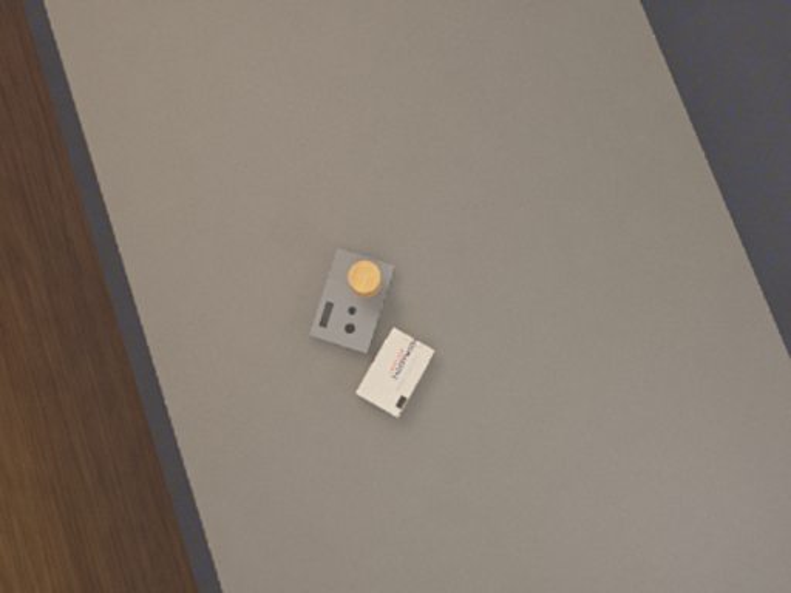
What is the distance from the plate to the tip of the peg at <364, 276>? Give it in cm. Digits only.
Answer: 4.8
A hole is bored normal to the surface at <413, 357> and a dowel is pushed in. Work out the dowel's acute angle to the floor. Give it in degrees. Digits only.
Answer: 90
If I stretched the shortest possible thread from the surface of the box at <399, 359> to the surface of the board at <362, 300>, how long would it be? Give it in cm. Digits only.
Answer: 1.2
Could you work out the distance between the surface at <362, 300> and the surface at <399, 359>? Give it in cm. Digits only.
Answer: 8.9
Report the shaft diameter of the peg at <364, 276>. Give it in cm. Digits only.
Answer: 3.9
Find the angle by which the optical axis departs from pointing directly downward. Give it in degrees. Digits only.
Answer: 8
